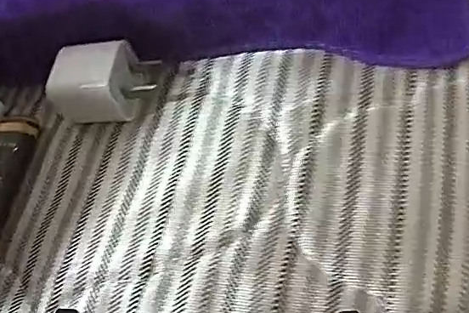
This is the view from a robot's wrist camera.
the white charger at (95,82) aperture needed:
3.1 cm
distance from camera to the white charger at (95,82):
19.0 cm
